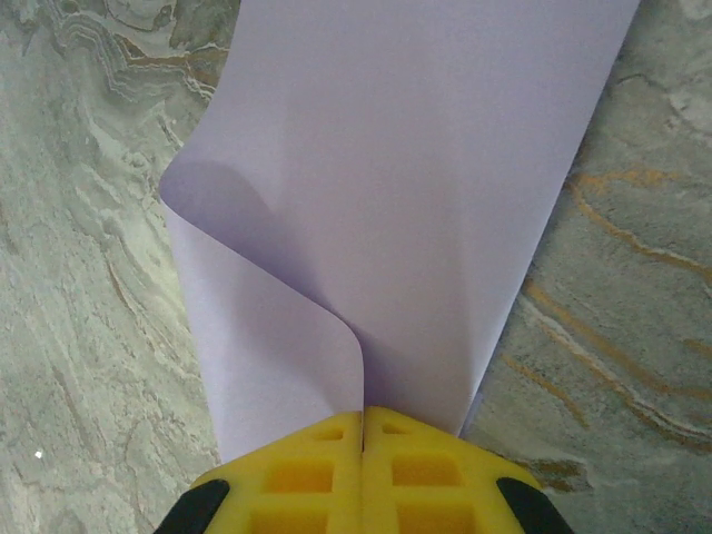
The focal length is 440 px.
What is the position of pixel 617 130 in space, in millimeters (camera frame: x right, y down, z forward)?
(43, -23, 72)

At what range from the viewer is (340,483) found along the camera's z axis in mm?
63

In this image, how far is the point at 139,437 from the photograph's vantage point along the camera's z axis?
14.4 centimetres

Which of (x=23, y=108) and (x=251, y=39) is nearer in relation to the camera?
(x=251, y=39)

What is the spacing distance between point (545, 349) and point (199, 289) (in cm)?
9.0

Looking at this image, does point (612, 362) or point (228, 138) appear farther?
point (228, 138)

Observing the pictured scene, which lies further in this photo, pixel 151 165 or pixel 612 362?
pixel 151 165

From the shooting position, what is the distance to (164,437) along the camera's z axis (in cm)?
13.7

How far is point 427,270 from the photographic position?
0.089 metres

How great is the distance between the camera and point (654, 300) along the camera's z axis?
6.9 centimetres

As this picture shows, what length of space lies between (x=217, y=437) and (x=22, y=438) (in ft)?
0.439

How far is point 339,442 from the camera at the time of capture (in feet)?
0.247

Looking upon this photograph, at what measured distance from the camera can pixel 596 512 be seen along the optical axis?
0.240 feet

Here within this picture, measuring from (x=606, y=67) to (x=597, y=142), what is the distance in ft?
0.041

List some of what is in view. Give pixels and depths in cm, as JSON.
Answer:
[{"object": "sheet", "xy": [424, 167], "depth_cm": 8.9}]

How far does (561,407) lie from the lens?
0.250ft

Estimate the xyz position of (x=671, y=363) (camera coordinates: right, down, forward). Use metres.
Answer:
(0.049, 0.015, 0.068)
